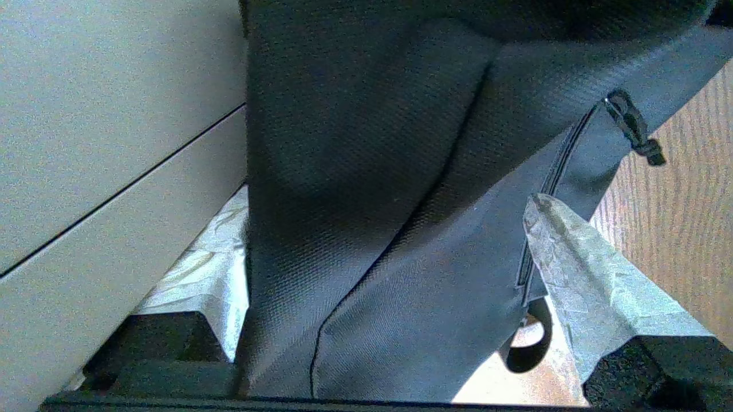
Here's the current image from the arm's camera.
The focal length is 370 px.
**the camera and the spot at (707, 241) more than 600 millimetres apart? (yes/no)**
no

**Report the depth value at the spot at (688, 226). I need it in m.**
0.334 metres.

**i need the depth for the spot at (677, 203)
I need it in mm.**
About 324 millimetres from the camera.

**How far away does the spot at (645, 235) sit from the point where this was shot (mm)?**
Its depth is about 344 millimetres.

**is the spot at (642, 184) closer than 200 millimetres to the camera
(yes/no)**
no

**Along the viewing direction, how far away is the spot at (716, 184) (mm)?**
311 millimetres from the camera.

